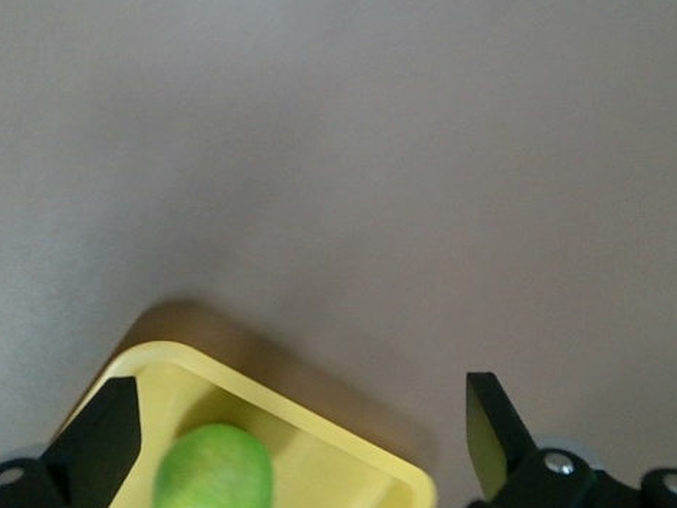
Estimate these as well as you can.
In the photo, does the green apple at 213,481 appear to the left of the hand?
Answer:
yes
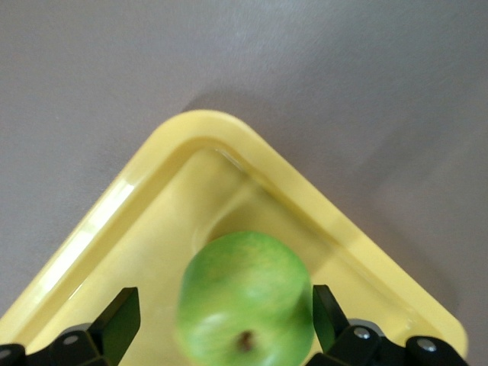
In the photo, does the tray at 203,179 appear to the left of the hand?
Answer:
yes
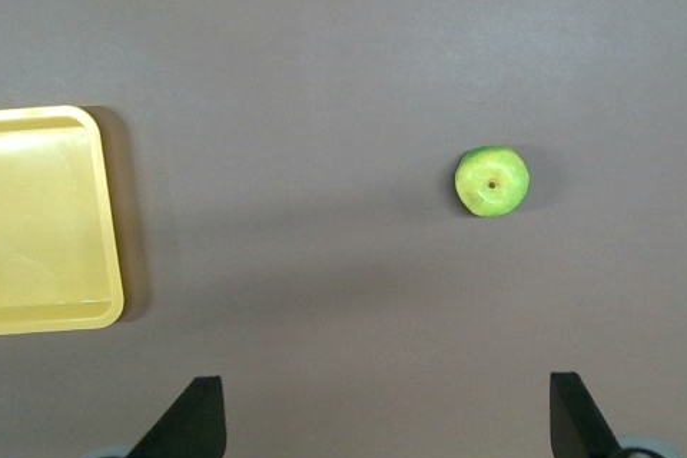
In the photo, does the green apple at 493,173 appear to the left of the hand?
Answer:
no
